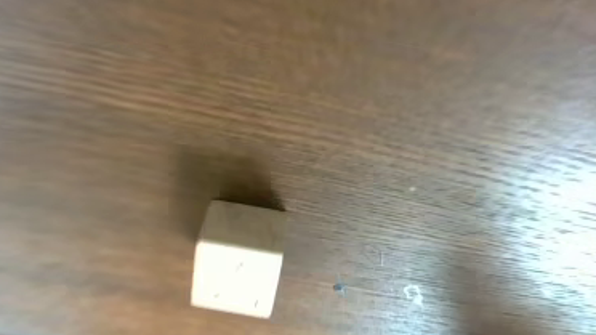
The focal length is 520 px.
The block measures 30 mm across.
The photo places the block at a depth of 180 mm.
